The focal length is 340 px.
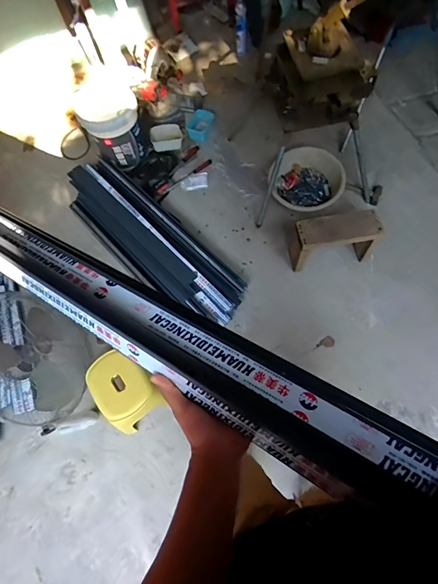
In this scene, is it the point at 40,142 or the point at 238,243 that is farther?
the point at 40,142

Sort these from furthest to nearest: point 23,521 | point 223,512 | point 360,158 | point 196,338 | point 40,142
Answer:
point 40,142 → point 360,158 → point 23,521 → point 196,338 → point 223,512

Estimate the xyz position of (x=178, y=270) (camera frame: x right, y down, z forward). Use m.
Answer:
(-0.195, -0.106, 1.642)

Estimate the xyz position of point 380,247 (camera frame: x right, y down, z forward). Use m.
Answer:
(0.754, -0.208, 1.586)

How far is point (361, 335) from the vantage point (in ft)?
5.314

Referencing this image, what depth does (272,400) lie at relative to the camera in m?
0.460

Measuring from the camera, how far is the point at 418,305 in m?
1.618

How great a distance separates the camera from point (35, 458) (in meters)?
1.454

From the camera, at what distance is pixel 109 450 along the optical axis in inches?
56.27

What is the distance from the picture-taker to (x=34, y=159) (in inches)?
88.22

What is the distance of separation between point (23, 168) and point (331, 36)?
6.501 ft

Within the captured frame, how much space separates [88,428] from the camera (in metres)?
1.449

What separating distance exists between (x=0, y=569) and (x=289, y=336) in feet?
4.886

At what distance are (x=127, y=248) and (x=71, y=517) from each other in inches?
46.77

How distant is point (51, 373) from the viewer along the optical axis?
133.9 centimetres

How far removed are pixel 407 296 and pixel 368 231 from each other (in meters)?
0.377

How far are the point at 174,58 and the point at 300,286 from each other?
6.451 ft

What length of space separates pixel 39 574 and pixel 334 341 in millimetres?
1531

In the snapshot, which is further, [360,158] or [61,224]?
[61,224]

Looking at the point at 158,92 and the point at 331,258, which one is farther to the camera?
the point at 158,92

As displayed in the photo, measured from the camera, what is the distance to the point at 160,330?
52.7 cm

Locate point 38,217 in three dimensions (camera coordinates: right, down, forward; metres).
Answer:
(-0.984, -0.405, 1.857)

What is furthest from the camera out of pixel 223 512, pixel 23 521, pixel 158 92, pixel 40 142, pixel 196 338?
pixel 40 142
